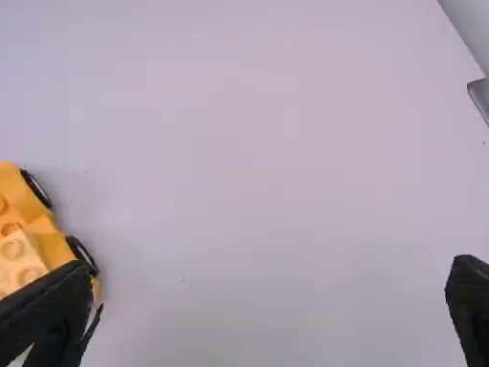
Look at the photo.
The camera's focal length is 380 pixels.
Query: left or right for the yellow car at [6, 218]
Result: left
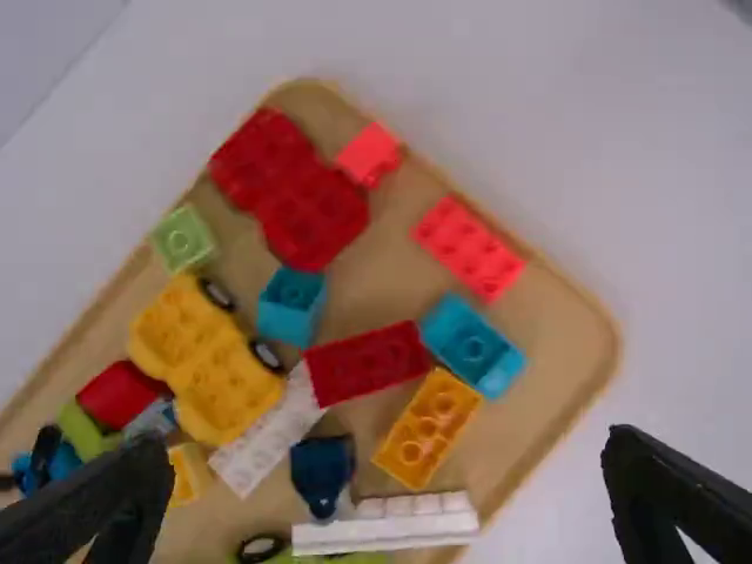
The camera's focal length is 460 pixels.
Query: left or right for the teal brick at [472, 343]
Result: right
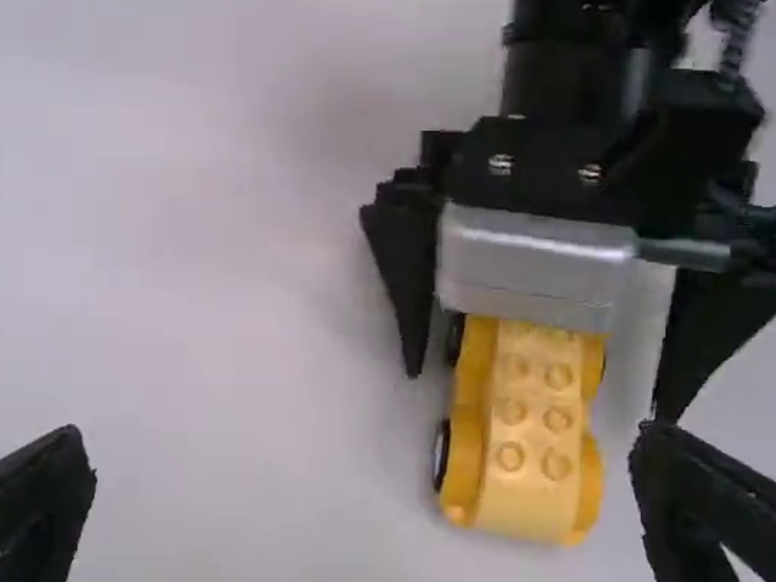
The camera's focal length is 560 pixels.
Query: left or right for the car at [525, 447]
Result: right
